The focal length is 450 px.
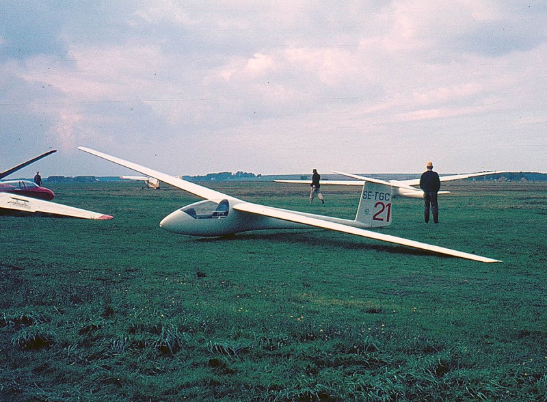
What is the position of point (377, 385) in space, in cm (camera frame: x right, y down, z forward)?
(92, 163, 395)

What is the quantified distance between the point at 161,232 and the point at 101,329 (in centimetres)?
1013

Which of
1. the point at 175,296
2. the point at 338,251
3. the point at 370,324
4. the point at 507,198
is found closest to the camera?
the point at 370,324

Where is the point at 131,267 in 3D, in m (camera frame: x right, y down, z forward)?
(-2.93, 1.38, 9.23)

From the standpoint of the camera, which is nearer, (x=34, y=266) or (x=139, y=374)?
(x=139, y=374)

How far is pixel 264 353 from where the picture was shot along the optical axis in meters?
4.70

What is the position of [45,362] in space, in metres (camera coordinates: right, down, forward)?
(-2.26, 1.60, 4.43)

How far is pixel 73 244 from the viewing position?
1207 cm

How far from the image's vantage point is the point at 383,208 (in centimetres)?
1520

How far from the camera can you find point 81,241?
12625mm

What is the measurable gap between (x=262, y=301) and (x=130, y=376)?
110 inches

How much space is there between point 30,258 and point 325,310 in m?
7.00

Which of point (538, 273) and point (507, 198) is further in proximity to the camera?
point (507, 198)

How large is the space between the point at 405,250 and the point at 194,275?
19.8 ft

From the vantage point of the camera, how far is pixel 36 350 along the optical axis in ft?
15.5

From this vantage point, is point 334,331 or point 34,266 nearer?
point 334,331

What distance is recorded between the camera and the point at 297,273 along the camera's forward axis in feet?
29.5

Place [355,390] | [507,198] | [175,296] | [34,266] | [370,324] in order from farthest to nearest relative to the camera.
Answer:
[507,198] > [34,266] > [175,296] > [370,324] > [355,390]

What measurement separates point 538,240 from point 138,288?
480 inches

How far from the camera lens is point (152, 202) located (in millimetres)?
30328

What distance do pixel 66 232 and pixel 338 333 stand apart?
1195 centimetres

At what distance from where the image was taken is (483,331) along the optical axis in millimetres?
5469

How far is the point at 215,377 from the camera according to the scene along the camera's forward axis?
417cm
